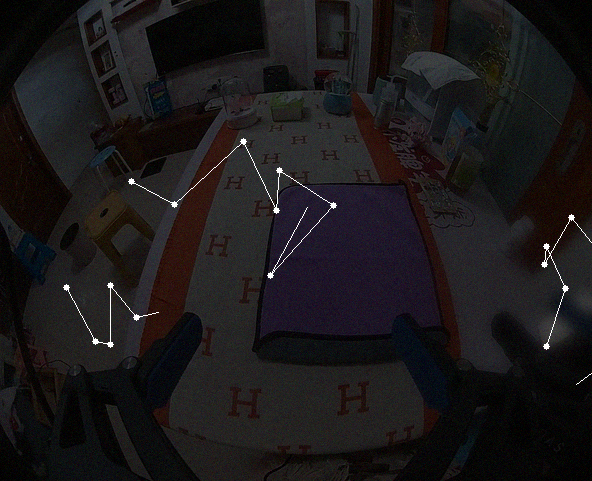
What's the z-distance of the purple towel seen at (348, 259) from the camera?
37.0 cm
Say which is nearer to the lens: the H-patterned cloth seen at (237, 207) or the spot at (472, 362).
The spot at (472, 362)
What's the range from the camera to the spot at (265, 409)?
25.4 cm
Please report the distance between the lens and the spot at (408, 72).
55.3 cm
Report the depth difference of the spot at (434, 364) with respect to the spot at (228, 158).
-48.9 cm
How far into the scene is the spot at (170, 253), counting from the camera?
40.0 cm
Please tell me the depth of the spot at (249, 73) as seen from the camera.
163.7 cm
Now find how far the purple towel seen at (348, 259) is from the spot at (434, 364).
30.9 cm
